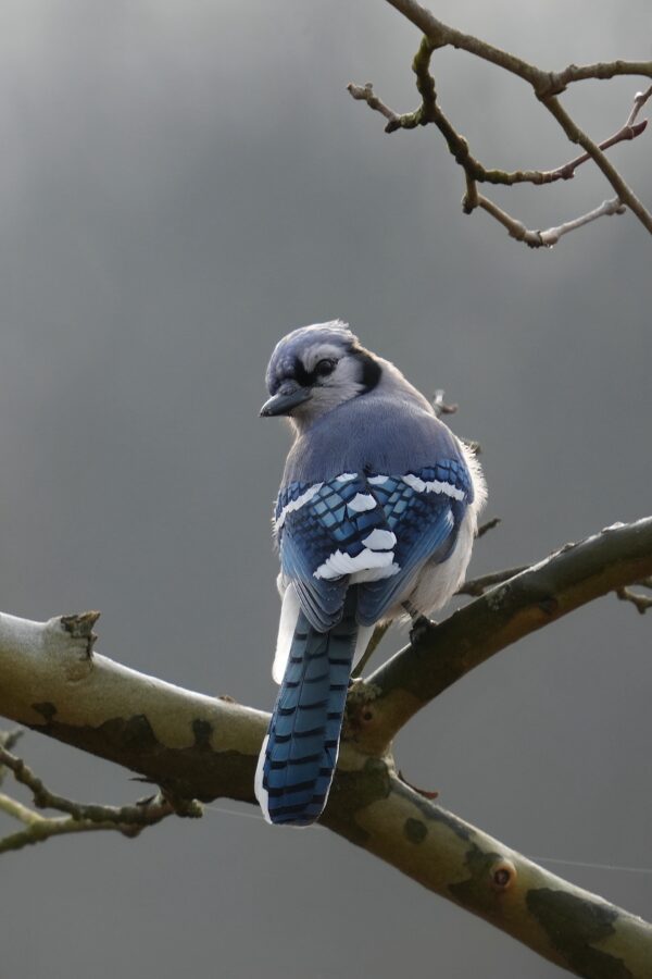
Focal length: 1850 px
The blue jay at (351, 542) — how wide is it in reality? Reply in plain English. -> A gripper closing on the blue jay at (351, 542) needs an opening of about 9.6 cm.
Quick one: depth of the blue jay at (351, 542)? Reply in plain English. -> In camera coordinates, the blue jay at (351, 542) has a depth of 88.4 cm.
